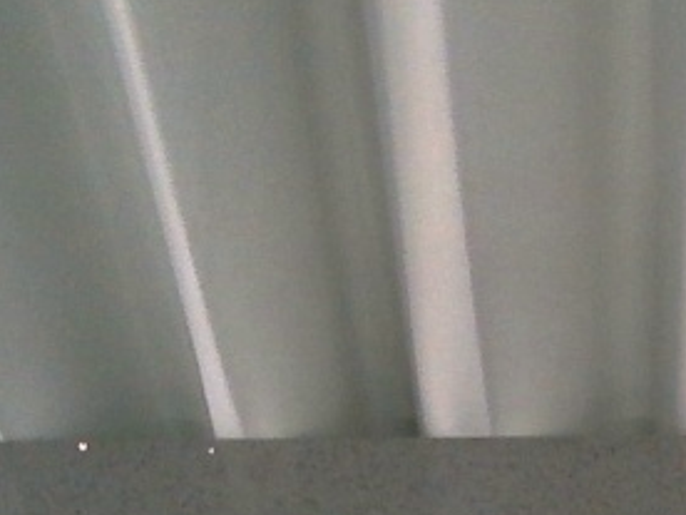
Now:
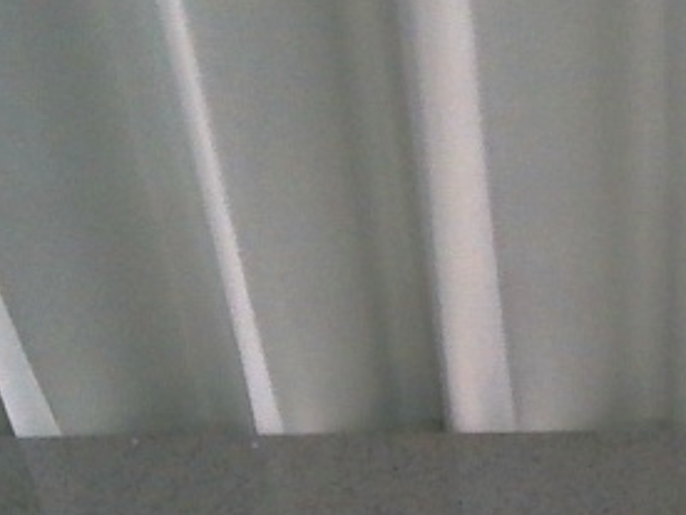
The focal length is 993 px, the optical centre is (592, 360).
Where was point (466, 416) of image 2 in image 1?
[437, 420]
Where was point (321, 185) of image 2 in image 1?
[279, 174]
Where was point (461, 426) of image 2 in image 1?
[432, 431]
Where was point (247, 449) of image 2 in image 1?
[203, 455]
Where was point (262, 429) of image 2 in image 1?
[220, 433]
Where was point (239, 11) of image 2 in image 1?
out of view
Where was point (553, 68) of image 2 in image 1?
[529, 48]
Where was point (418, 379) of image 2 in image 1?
[387, 380]
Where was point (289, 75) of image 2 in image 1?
[241, 55]
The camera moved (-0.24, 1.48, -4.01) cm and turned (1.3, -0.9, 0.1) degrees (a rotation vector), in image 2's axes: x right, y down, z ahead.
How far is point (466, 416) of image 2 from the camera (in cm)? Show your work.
In image 1: (437, 420)
Lens distortion: small
Without the rotation = (437, 420) rotated by (-1.3, 0.9, -0.1) degrees = (453, 443)
Shift in y = 443 - 416 = 27 px
Pixels from centre = 443 - 360 = 83 px
Depth = (focal length · move down - pixels from centre · move ahead) / shift = (993 · 1.48 - 83 · (-4.01)) / 27 = (1469.64 - (-332.83)) / 27 = 1802.47 / 27 = 66.8 cm
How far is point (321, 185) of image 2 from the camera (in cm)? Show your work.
In image 1: (279, 174)
Lens distortion: small
Without the rotation = (279, 174) rotated by (-1.3, 0.9, -0.1) degrees = (297, 199)
Shift in x = 297 - 321 = -24 px
Pixels from centre = 297 - 592 = -295 px
Depth = (focal length · move right - pixels from centre · move ahead) / shift = (993 · (-0.24) - (-295) · (-4.01)) / (-24) = (-238.32 - 1182.95) / (-24) = -1421.27 / (-24) = 59.2 cm
